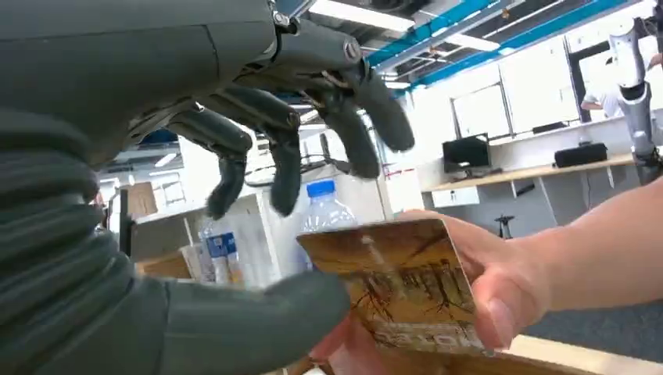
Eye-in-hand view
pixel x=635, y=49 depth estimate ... 1.29 m
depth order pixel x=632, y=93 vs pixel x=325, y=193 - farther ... pixel x=632, y=93
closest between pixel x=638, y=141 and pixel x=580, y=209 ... pixel x=638, y=141
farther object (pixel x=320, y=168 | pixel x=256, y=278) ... pixel x=256, y=278
